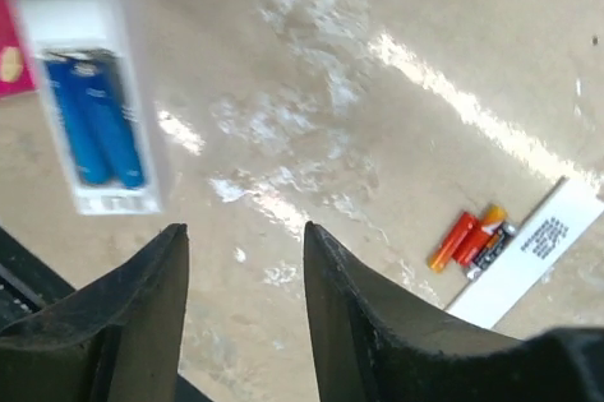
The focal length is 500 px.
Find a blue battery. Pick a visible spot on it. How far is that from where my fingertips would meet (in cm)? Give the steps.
Where the fingertips would meet: pixel (244, 234), depth ~ 14.9 cm
Blue battery: pixel (92, 169), depth ~ 16.0 cm
Ahead = object depth - fingertip depth = 16.0 - 14.9 = 1.1 cm
Right of the fingertips ~ -4.9 cm
Down from the fingertips ~ -1.9 cm
Distance = sqrt(ahead**2 + right**2 + down**2) = sqrt(1.1**2 + (-4.9)**2 + (-1.9)**2) = 5.4 cm
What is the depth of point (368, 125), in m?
0.324
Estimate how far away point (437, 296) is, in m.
0.330
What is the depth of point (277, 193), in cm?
34.4
